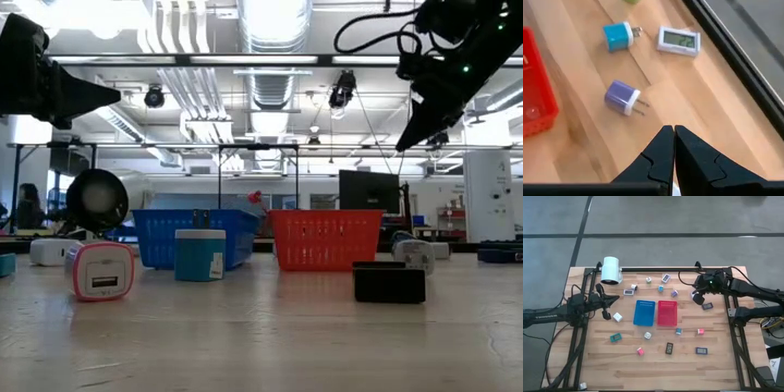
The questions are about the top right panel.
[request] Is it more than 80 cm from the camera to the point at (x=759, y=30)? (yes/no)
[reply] yes
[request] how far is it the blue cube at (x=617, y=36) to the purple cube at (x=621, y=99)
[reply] 9.0 cm
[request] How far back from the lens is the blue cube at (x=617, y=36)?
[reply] 29.9 cm
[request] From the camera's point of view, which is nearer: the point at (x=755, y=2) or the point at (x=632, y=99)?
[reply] the point at (x=632, y=99)
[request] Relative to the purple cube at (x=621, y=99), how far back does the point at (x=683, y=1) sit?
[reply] 12.0 cm
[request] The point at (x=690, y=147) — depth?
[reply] 8.1 cm
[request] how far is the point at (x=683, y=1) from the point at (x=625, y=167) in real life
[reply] 28.5 cm
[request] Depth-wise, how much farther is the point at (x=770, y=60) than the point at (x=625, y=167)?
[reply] 122.7 cm
